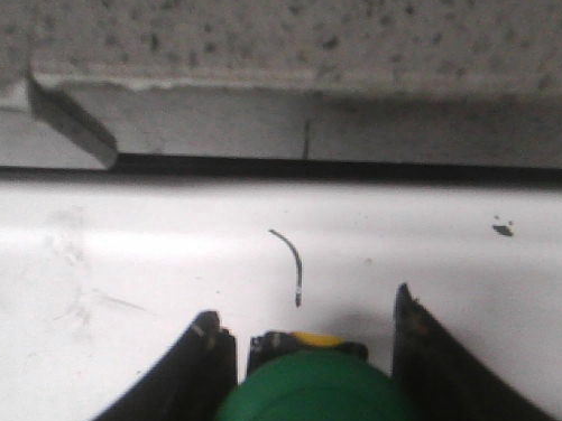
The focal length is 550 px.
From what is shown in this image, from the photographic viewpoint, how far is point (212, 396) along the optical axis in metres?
0.097

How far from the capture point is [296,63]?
0.320ft

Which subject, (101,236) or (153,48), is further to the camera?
(101,236)

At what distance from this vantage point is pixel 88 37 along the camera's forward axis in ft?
0.333

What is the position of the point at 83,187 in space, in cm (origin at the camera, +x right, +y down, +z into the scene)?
(-6.9, -0.8, 19.8)

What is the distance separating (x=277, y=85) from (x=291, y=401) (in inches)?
2.08

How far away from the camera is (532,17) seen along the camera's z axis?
3.75 inches

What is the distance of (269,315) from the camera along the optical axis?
184mm

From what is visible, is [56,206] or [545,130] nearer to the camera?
[545,130]

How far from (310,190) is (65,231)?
8.6 centimetres

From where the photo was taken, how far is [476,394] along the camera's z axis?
3.09 inches

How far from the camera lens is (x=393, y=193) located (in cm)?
18.9

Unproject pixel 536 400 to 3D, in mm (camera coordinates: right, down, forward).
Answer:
(80, 59, 172)

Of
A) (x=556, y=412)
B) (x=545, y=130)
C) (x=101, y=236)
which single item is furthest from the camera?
(x=101, y=236)

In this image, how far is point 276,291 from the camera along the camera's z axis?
0.609 ft

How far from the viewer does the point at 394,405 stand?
87mm

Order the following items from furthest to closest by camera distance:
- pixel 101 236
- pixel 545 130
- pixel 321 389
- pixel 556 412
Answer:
pixel 101 236, pixel 556 412, pixel 545 130, pixel 321 389

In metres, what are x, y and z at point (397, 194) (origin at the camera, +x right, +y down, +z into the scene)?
(0.040, -0.006, 0.188)

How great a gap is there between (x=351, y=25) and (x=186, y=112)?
0.036m

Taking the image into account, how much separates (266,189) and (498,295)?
0.085m

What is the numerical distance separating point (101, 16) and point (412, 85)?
0.189ft

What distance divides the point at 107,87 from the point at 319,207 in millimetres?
102

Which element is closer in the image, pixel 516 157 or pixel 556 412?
pixel 516 157
